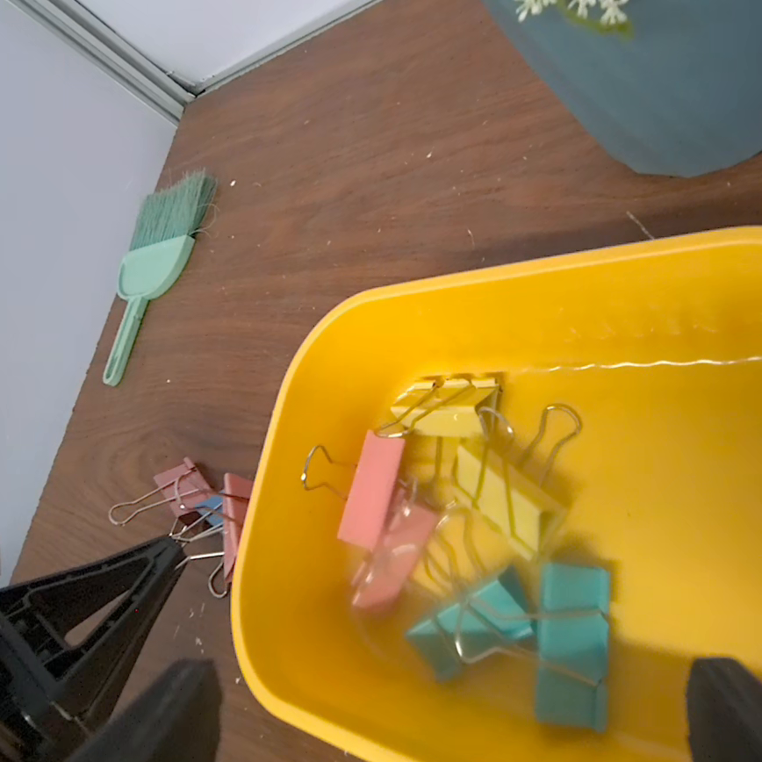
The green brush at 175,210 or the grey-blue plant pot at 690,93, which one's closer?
The grey-blue plant pot.
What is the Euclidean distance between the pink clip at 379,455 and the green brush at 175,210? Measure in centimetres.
Around 41.5 cm.
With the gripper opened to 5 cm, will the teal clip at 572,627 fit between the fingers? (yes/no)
Yes.
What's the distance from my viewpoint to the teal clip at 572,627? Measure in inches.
Around 8.6 in.
